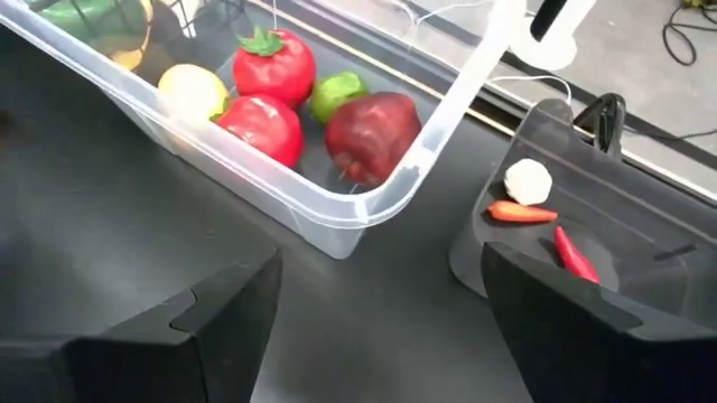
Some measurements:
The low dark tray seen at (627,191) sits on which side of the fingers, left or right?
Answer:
right
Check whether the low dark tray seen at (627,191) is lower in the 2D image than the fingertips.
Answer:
no
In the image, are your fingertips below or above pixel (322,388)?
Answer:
above
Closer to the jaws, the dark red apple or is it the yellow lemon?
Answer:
the dark red apple
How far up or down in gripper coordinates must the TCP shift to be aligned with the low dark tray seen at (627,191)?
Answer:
0.042 m down
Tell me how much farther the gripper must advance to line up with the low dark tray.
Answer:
0.182 m
